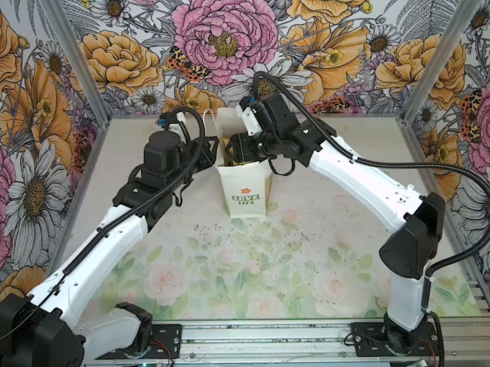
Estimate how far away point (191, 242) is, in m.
0.92
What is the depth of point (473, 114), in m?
0.93
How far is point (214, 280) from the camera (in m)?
0.85
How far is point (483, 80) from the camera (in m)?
0.90
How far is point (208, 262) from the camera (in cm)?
88.0
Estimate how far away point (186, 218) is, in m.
0.97
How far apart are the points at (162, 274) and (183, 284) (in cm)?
6.5
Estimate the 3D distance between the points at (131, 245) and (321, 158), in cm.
35.0
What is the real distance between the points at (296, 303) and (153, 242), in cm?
43.1
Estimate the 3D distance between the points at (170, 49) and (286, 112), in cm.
60.0
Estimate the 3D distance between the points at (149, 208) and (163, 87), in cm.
73.2
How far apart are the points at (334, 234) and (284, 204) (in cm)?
17.1
